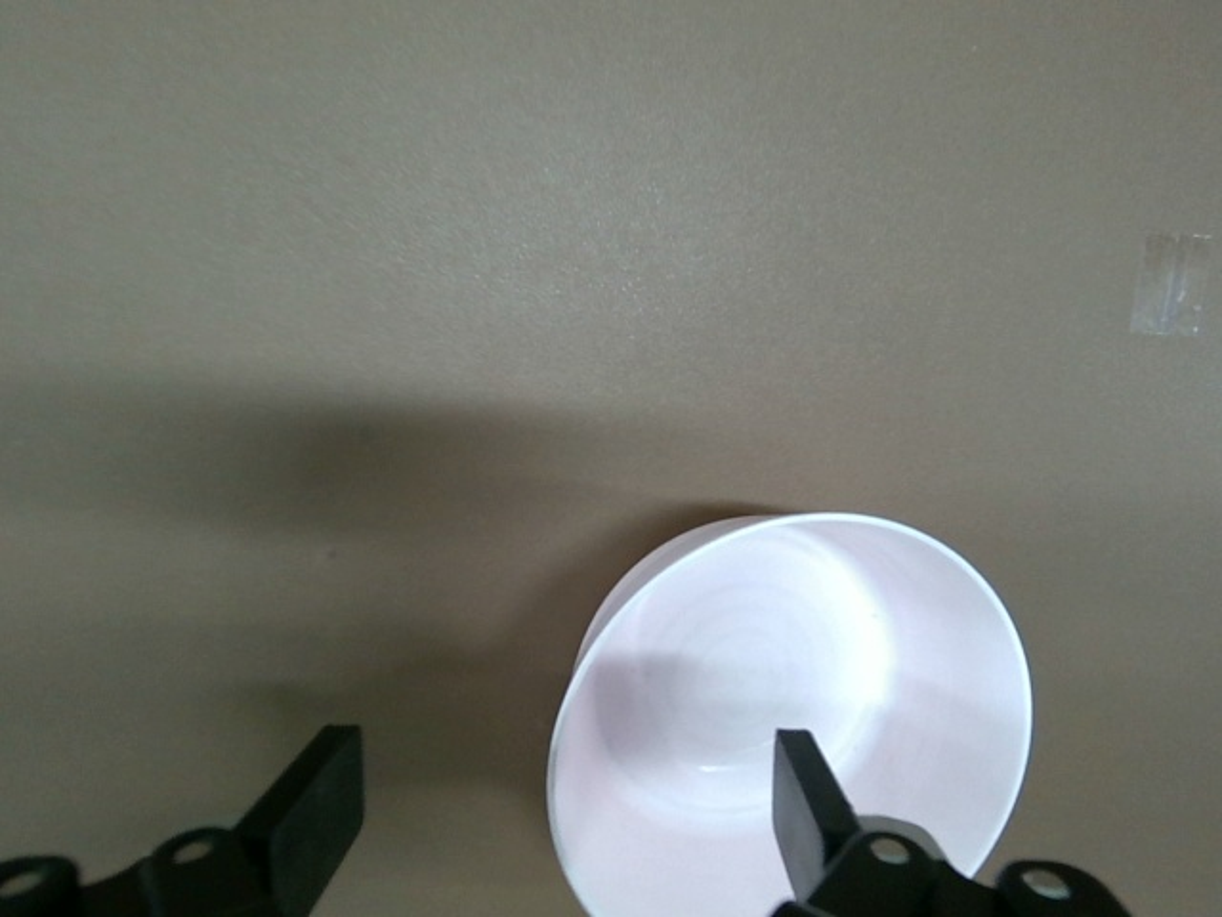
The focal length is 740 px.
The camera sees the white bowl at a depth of 8.2 in.
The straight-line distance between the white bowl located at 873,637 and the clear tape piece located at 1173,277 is 5.3 in.
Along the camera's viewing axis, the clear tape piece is 8.3 in out.
